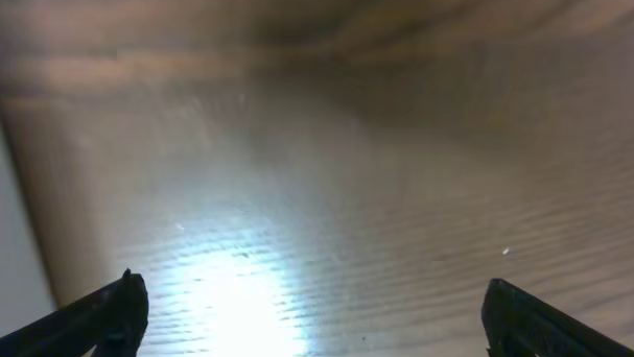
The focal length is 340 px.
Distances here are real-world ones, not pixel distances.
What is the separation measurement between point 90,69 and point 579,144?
0.852ft

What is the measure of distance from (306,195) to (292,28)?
8.5 cm

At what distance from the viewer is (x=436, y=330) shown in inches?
7.78

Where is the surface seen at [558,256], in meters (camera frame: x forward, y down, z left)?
(0.194, 0.045, -0.139)

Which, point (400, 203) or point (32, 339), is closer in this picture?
point (32, 339)

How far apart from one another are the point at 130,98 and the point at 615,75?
0.835 ft

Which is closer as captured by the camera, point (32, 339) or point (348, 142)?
point (32, 339)

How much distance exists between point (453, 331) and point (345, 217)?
0.096m

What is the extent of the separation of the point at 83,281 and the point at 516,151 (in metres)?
0.246

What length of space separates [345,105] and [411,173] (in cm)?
5.1

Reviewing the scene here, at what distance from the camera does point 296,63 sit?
17.1cm

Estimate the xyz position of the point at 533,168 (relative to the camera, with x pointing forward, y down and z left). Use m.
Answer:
(0.186, -0.005, -0.119)

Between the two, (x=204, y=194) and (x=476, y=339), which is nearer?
(x=204, y=194)

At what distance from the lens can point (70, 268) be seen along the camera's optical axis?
180 mm

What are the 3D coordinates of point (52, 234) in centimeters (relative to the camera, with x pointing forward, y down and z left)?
(17.7, 3.0, 14.0)

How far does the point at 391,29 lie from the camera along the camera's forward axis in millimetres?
171

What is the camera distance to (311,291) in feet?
0.623

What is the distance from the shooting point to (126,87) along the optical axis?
16.9 cm

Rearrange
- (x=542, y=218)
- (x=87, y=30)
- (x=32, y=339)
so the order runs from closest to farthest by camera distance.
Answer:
(x=32, y=339) → (x=87, y=30) → (x=542, y=218)

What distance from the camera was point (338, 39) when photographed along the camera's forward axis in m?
0.171

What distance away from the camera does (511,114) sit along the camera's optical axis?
7.11 inches

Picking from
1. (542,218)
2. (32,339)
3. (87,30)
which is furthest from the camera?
(542,218)

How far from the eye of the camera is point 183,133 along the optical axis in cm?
17.3
